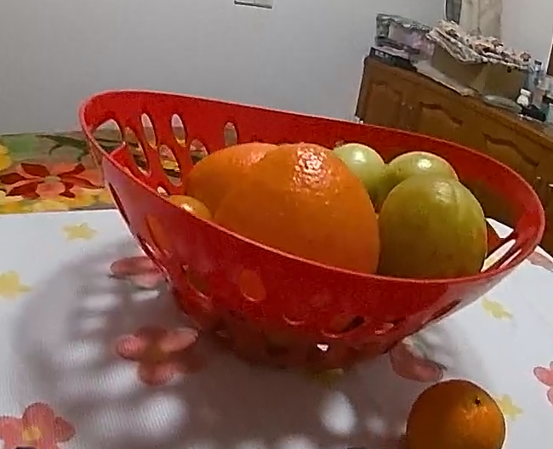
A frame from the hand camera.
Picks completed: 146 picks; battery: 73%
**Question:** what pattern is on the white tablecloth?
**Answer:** Pink-red and yellow flowers

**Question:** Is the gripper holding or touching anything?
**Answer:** No gripper visible, nothing seen held

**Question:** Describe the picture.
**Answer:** A red perforated basket of orange and green fruit sits on a flower-patterned tablecloth, with an orange fruit lying outside it and a wooden cabinet piled with items in the background.

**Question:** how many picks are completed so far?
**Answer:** 146 picks have been completed.

**Question:** Estimate how far from the lens the spot at <101, 30> is. I need it in centimetres. Round it.
**Answer:** Approximately 191 cm

